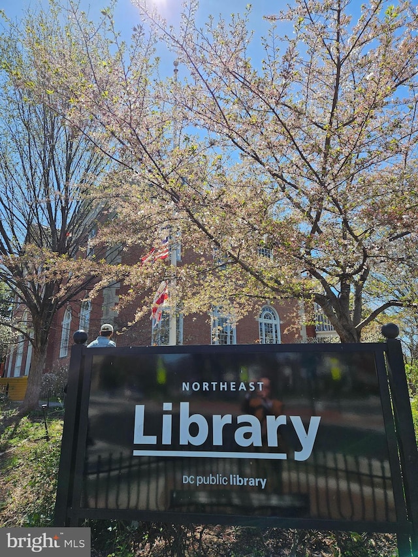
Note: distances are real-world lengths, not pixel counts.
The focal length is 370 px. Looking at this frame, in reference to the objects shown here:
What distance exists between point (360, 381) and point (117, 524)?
2.70m

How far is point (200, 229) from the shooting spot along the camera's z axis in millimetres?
5551

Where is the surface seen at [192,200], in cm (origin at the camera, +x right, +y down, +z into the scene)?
(-24, -111, 534)

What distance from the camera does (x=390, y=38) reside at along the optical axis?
16.1 ft

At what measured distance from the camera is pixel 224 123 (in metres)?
5.40

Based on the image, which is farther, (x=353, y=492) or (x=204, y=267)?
(x=204, y=267)

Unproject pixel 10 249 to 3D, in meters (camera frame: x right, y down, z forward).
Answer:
(-6.12, -0.88, 11.48)

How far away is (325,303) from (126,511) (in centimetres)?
436

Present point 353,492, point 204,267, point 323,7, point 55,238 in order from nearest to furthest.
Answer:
point 353,492, point 323,7, point 204,267, point 55,238

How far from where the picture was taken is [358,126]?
4809mm

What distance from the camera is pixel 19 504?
3.99 metres

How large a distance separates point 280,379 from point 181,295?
4158 millimetres

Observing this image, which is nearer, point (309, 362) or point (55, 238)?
point (309, 362)

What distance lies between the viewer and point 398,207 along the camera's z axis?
4.50 metres

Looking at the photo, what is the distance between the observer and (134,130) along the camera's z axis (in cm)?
518

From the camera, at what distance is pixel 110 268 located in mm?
6137

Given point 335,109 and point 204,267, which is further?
point 204,267

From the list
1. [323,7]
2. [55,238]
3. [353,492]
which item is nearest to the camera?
[353,492]

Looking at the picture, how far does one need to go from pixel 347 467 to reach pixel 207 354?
3.75 feet

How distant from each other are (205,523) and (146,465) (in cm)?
52

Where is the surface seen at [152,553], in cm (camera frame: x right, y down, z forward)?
(-49, 238, 323)

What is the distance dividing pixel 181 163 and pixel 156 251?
198 cm

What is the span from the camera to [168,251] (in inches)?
267
